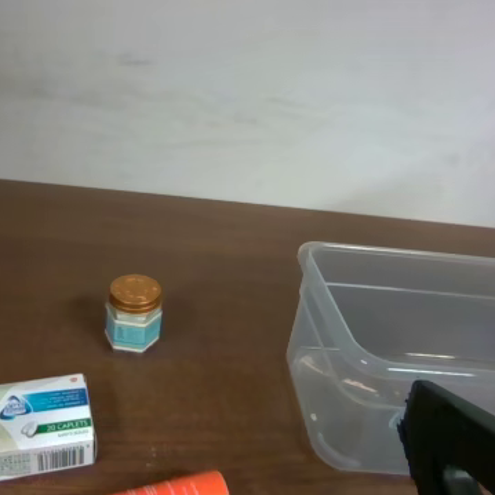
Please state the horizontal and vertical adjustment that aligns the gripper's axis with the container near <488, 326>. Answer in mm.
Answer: 248 millimetres right; 148 millimetres down
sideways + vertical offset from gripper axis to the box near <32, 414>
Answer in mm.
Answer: 93 millimetres left; 129 millimetres down
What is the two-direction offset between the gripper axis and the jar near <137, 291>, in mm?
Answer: 41 millimetres left; 105 millimetres down
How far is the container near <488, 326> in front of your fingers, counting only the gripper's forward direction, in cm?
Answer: Approx. 23.4 centimetres
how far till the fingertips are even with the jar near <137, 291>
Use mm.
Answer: Approx. 219 millimetres
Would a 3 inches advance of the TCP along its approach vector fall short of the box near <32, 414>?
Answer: Yes
